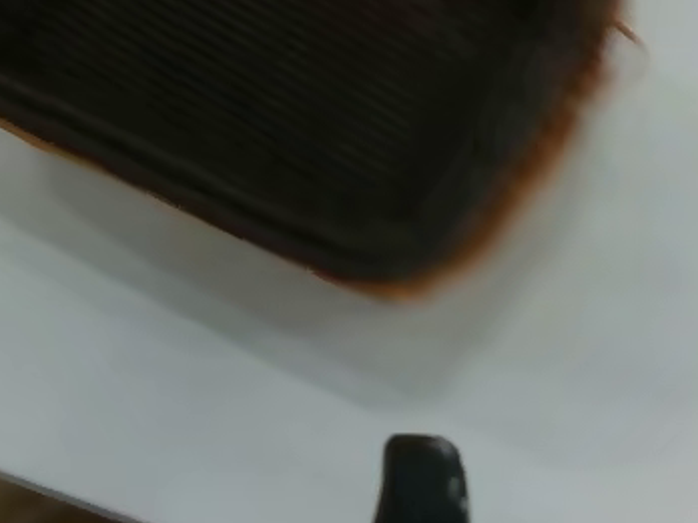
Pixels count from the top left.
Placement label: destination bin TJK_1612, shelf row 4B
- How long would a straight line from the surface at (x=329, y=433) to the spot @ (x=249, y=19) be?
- The distance is about 9 in.
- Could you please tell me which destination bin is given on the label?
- TJK_1612
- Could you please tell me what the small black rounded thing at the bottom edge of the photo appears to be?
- A gripper fingertip
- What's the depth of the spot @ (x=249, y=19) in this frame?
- The spot @ (x=249, y=19) sits about 25 in away.
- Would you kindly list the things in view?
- Dark ridged object with orange-brown edge, white surface, black gripper tip
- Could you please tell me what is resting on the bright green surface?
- The surface is white, not green; a dark ridged object is over it
